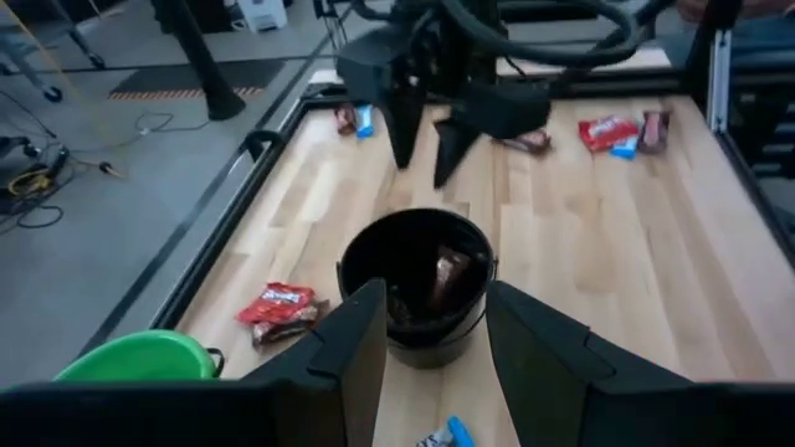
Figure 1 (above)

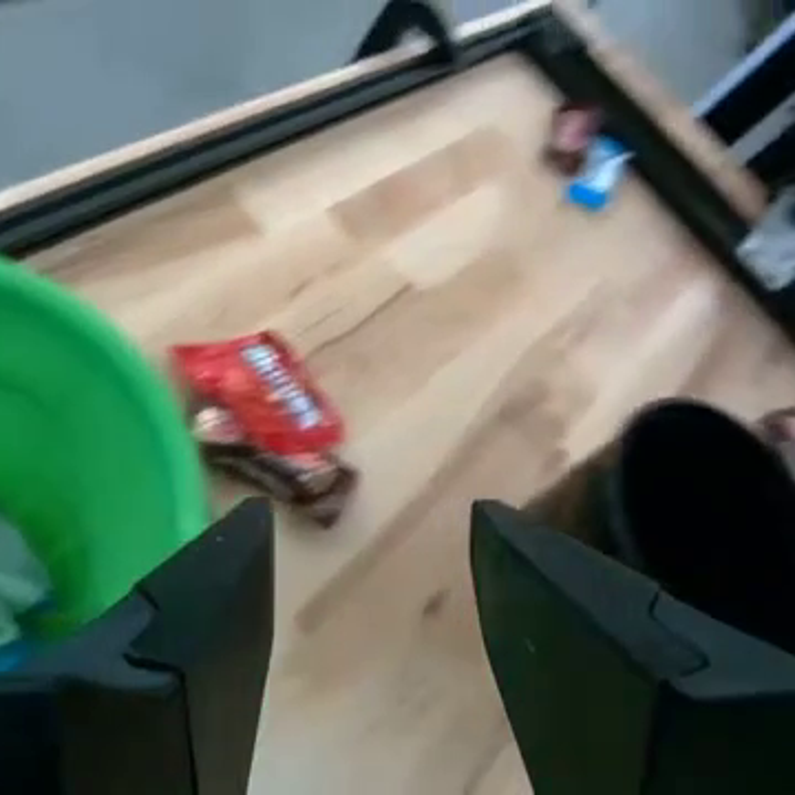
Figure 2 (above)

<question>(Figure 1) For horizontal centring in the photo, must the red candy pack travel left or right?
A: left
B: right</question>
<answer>A</answer>
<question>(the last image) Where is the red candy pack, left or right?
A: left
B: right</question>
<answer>A</answer>
